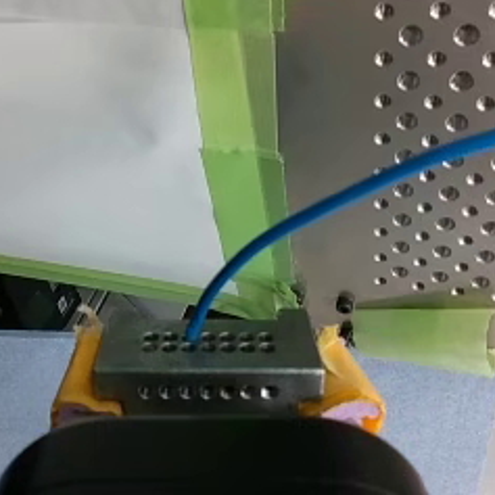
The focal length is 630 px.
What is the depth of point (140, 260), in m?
0.428
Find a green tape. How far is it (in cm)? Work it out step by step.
Location: (435, 337)
Edge pixels: (356, 342), (487, 342)
Apparent size = 487 - 356 = 131 px
Real size ≈ 7.5 cm
Depth = focal length · real size / apparent size = 630 · 7.5 / 131 = 36.1 cm
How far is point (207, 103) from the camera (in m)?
0.304
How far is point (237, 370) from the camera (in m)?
0.109
